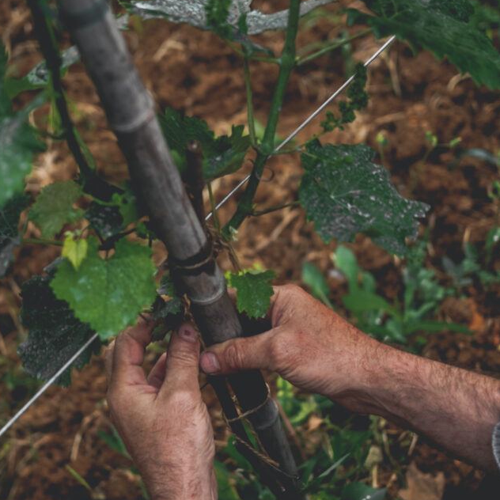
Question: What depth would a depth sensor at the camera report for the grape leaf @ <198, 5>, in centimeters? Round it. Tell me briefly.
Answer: Measured from the camera, the grape leaf @ <198, 5> is 74 centimetres away.

